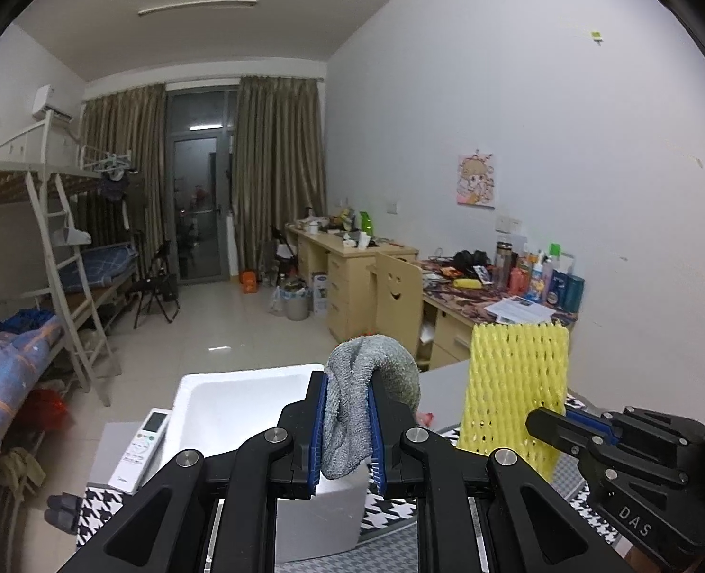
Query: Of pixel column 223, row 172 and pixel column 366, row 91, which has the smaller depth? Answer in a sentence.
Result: Between pixel column 223, row 172 and pixel column 366, row 91, the one more in the foreground is pixel column 366, row 91.
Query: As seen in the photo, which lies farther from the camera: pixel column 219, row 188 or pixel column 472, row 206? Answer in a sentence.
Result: Between pixel column 219, row 188 and pixel column 472, row 206, the more distant from the lens is pixel column 219, row 188.
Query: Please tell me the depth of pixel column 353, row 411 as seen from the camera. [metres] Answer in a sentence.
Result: From the viewpoint of this photo, pixel column 353, row 411 is 0.10 m away.
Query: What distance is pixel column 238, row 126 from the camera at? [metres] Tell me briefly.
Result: The depth of pixel column 238, row 126 is 3.03 m.
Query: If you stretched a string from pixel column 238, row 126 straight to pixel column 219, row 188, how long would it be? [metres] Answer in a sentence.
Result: Pixel column 238, row 126 and pixel column 219, row 188 sit about 0.83 m from each other.
